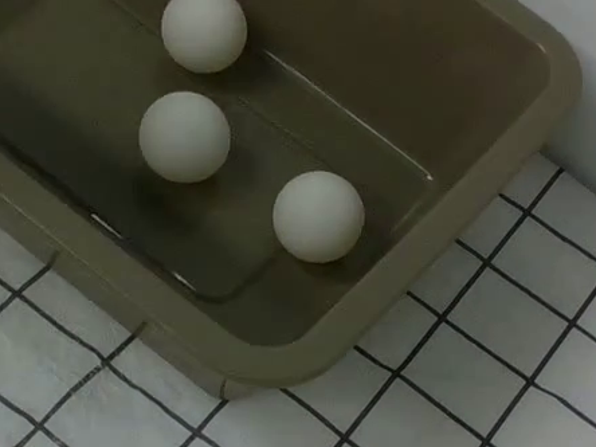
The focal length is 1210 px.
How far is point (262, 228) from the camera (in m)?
0.562
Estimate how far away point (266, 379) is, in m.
0.424
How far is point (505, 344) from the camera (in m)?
0.593
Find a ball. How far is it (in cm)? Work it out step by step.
Location: (316, 212)
Endpoints: (273, 216), (364, 216)
Size in the image = 364 - 273 = 91 px
Real size: about 4.0 cm
Distance from the camera = focal length * real size / size in the image = 1210 * 4.0 / 91 = 53.2 cm
